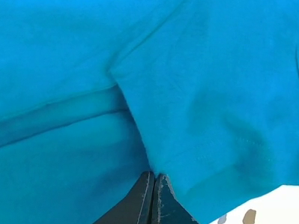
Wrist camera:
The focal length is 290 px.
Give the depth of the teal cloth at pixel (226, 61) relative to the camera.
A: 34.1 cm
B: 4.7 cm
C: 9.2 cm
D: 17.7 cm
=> D
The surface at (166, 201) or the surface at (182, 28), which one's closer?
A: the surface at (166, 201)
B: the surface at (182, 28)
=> A
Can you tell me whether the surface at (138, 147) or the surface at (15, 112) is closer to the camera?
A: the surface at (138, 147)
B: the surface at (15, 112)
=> B
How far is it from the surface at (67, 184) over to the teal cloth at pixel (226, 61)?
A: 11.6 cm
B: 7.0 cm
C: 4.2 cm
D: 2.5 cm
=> A
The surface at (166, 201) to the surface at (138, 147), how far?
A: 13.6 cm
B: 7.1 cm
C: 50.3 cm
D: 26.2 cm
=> B
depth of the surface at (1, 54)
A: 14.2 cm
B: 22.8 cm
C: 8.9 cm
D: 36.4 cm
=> A
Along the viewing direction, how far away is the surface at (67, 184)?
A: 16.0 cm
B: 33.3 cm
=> A
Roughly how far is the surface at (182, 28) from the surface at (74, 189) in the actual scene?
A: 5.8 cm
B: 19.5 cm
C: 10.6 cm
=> C
